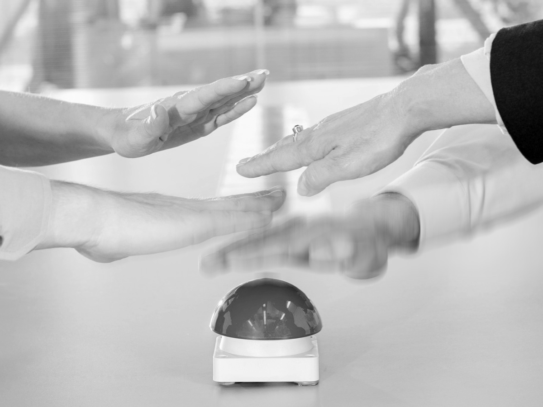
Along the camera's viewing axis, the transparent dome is 949 millimeters out.
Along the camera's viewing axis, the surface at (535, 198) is 1128 millimeters out.
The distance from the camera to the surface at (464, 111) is 1026 millimeters.
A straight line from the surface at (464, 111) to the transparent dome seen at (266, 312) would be 271 millimeters long.
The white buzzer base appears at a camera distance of 920 millimeters.
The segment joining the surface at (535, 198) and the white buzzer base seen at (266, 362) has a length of 374 millimeters.
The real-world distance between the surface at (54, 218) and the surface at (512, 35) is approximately 449 millimeters.
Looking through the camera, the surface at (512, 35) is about 1005 millimeters away.
